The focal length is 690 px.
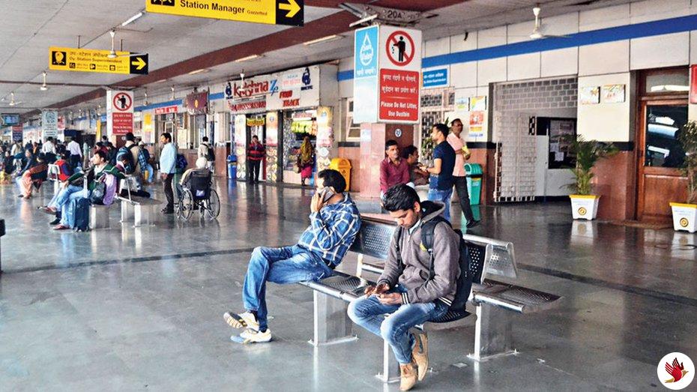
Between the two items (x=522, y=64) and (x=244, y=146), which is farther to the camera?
(x=244, y=146)

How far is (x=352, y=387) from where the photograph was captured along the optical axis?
3830mm

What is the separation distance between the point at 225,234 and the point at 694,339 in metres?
6.60

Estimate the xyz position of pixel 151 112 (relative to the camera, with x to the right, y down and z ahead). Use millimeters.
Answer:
(-9435, -3990, 33250)

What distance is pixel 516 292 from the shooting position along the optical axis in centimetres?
419

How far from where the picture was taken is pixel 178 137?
3014cm

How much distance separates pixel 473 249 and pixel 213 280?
315 cm

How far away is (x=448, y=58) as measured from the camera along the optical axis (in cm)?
1512

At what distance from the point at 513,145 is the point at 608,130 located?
10.0 feet

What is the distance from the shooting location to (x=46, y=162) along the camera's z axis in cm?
1669

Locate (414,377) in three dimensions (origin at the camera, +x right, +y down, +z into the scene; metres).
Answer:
(0.36, 0.99, 3.78)

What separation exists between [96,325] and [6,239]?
4978mm

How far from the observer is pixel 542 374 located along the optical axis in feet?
13.2

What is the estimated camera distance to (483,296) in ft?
13.5

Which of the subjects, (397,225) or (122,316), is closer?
(397,225)

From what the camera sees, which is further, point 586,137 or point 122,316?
point 586,137

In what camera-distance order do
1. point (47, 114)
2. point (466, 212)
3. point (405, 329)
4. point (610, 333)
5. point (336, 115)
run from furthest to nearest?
point (47, 114) → point (336, 115) → point (466, 212) → point (610, 333) → point (405, 329)

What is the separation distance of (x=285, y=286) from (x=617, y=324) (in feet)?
9.37

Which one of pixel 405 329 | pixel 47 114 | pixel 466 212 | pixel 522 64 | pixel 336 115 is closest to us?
pixel 405 329

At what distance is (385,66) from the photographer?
10352 millimetres

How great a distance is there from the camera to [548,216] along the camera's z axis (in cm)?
1251

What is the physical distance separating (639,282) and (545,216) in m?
5.98

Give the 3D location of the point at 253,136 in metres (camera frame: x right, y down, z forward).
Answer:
(-3.14, -1.96, 22.95)
